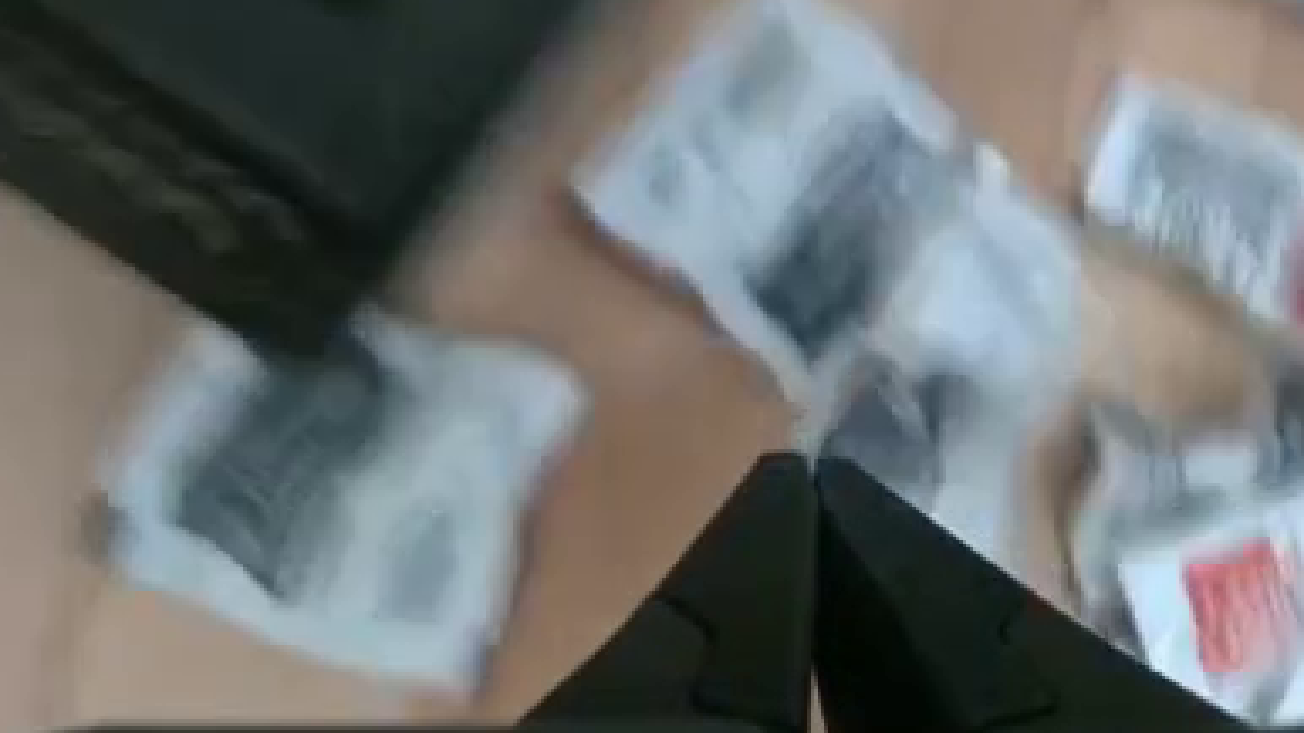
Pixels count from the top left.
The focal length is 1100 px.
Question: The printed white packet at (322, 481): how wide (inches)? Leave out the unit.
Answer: 2.1

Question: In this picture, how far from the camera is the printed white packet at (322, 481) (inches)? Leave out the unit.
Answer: 5.9

